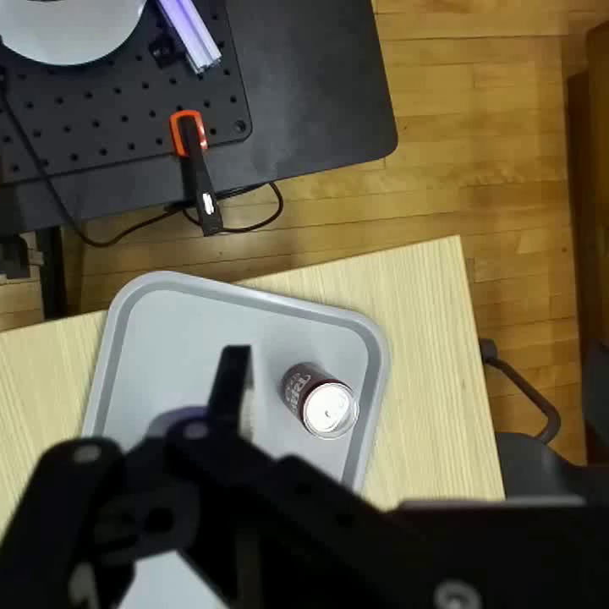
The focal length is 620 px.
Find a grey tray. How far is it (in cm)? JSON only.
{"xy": [183, 315], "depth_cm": 64.2}
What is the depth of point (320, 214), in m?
1.398
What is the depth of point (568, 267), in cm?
155.2
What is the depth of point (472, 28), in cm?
145.7
